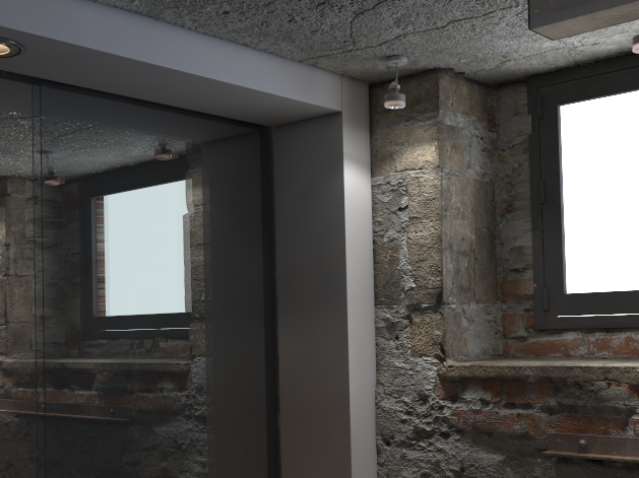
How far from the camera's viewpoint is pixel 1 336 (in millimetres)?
2768

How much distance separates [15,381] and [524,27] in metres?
1.94

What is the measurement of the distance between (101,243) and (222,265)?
53 cm

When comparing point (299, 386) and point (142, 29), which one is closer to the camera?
point (142, 29)

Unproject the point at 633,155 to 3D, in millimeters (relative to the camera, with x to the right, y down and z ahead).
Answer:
(1115, -296, 3168)

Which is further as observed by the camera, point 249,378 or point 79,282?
point 249,378

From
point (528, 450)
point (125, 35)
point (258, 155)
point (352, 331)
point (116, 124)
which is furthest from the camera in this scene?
point (258, 155)

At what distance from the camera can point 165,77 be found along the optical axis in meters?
2.91

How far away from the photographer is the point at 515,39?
118 inches

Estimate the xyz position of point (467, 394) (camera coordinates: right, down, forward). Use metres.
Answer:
(0.52, 0.54, 3.10)

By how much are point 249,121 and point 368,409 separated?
47.0 inches

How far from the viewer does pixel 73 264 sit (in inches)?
116

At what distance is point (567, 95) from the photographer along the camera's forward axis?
333 cm

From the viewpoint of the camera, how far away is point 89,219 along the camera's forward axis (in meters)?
3.00

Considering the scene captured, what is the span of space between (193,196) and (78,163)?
47 centimetres

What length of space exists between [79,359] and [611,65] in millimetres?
2098

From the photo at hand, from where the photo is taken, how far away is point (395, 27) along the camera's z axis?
288 cm

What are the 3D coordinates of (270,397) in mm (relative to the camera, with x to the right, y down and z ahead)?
(-191, 622, 3516)

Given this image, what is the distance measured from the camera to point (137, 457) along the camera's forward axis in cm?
304

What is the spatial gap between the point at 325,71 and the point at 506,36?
0.70 metres

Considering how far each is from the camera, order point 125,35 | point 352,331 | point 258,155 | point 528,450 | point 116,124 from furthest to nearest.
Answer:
1. point 258,155
2. point 352,331
3. point 116,124
4. point 528,450
5. point 125,35

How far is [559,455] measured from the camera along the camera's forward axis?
279 centimetres

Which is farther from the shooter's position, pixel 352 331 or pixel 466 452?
pixel 352 331
